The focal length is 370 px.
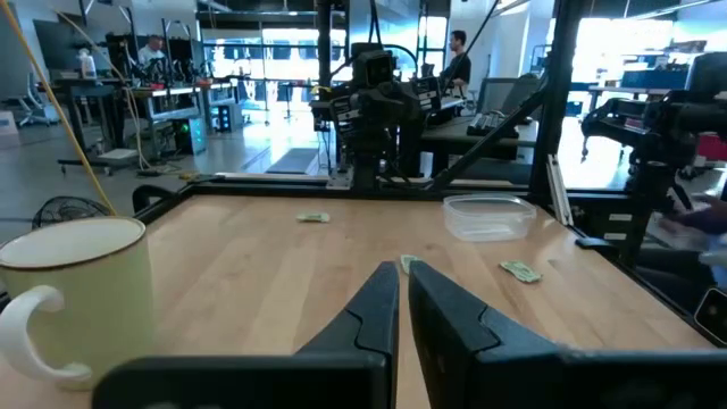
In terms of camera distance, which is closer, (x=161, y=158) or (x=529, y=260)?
(x=529, y=260)

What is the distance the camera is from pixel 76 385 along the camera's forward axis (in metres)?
0.301

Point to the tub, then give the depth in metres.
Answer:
[489,216], 0.621 metres

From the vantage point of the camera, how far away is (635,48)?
14.384ft

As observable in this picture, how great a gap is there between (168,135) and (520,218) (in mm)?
5561

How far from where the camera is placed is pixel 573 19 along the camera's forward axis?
0.681 m

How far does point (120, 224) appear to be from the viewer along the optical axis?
0.338 m

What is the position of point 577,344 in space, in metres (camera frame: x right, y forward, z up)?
(0.217, 0.374, -0.139)

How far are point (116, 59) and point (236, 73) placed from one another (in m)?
1.435

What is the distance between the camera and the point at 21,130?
5.493m

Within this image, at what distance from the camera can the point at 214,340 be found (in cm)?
36.8

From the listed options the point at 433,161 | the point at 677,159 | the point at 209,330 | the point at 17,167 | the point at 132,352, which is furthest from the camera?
the point at 17,167

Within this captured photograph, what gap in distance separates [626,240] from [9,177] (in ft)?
18.458

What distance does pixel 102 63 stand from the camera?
4.288m

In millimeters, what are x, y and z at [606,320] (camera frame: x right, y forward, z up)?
(271, 412, -127)

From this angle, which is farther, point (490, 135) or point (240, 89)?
point (240, 89)

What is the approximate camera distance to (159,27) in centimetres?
473.6

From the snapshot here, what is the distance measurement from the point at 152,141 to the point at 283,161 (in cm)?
182.2
